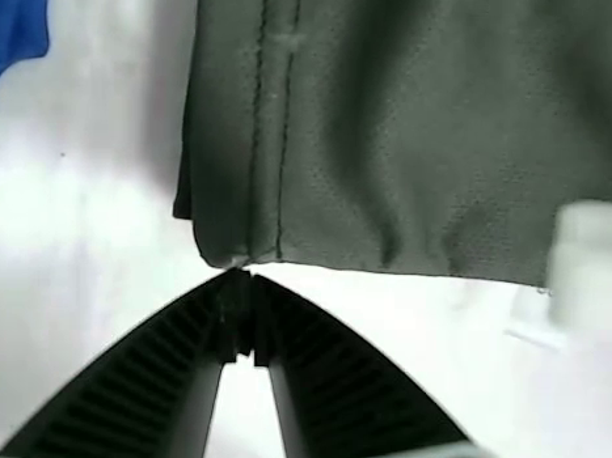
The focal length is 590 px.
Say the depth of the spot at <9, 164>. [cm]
14.1 cm
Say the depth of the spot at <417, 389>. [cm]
9.5 cm
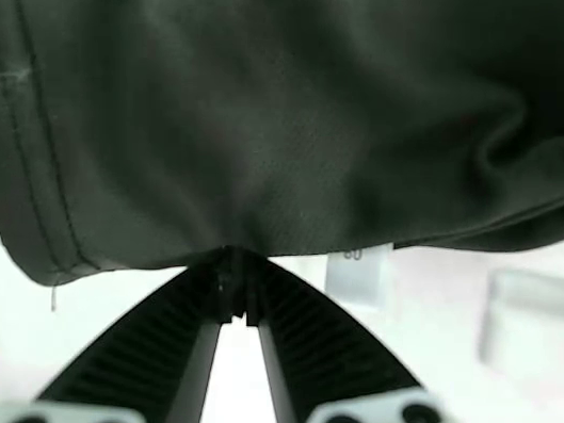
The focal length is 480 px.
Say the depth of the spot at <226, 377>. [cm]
16.5 cm
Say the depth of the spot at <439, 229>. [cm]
12.0 cm
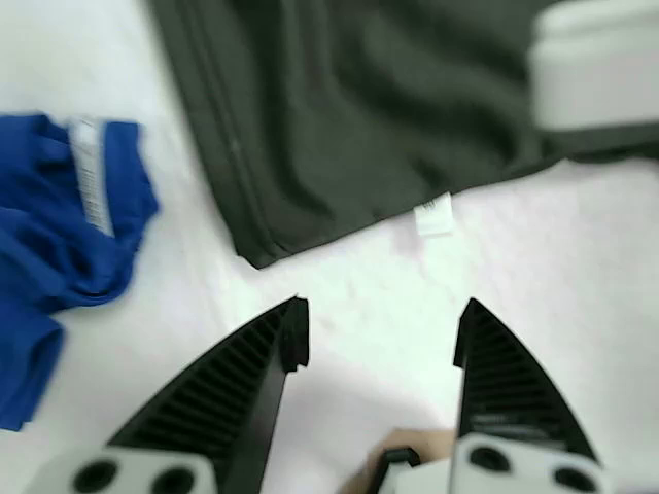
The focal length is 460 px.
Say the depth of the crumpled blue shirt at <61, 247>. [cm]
20.6 cm
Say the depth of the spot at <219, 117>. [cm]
20.3 cm
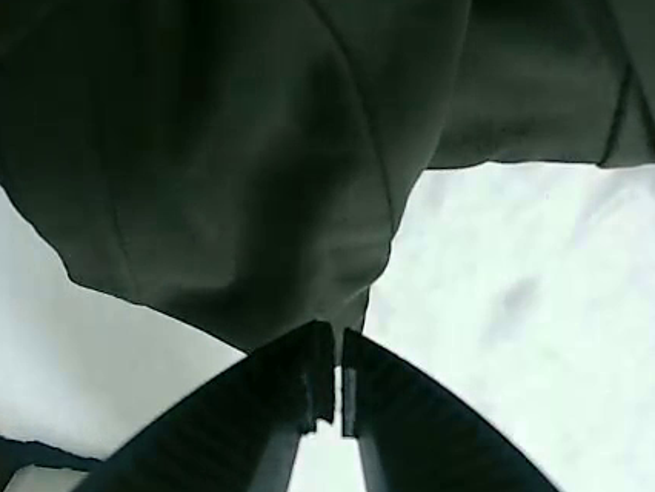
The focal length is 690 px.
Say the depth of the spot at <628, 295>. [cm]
16.6 cm
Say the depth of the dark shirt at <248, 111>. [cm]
13.7 cm
